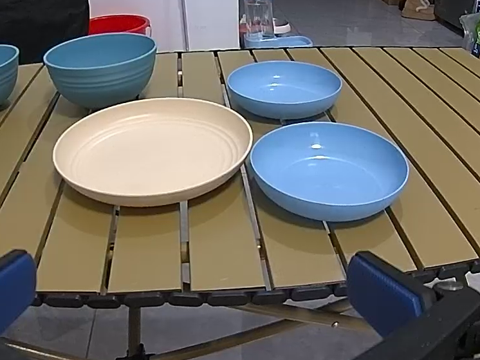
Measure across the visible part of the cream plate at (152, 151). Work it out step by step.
Real size ≈ 19.3 cm
Edge pixels: (55, 168), (254, 136)
Size in the image = sqrt((254 - 55)^2 + (168 - 136)^2) = 202 px
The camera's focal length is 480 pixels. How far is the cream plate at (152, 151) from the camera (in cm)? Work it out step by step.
Depth = focal length * real size / size in the image = 480 * 19.3 / 202 = 45.9 cm
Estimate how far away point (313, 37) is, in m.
2.61
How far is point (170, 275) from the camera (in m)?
0.34
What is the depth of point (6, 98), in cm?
62.2
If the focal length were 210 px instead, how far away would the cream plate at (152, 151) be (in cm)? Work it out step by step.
Depth = focal length * real size / size in the image = 210 * 19.3 / 202 = 20.1 cm
